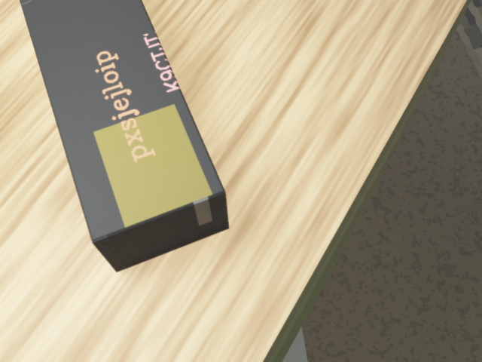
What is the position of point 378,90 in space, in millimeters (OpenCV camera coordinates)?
(68, -45, 259)

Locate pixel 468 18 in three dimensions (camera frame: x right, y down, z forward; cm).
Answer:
(89.2, -63.8, 205.8)

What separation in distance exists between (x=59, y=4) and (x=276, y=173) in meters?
0.123

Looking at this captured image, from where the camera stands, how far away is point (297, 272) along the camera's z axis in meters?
0.220

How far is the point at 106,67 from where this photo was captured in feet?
0.716

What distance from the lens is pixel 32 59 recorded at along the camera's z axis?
27.1 centimetres

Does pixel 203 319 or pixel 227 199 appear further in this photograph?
pixel 227 199

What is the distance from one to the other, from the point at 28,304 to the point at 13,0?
0.171 metres

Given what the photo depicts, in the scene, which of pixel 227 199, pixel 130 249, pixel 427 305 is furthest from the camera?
pixel 427 305

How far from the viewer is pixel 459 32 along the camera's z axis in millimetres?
2028

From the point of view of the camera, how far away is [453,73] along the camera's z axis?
1075 millimetres

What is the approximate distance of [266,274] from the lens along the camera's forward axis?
0.220 m

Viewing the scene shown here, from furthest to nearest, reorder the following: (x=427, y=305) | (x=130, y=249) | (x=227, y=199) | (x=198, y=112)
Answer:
(x=427, y=305)
(x=198, y=112)
(x=227, y=199)
(x=130, y=249)

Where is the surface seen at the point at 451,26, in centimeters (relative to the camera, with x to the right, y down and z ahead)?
(11.1, -8.1, 27.6)

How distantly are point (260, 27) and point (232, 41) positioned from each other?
1.8cm

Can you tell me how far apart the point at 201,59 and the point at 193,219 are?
10.2 cm

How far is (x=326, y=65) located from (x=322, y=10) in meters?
0.037

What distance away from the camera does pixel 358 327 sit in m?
0.858

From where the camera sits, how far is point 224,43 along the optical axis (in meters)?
0.273

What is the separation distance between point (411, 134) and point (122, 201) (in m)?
0.908

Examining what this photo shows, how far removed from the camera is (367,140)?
0.810 feet

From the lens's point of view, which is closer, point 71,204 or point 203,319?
point 203,319

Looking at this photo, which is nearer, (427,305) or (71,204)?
(71,204)
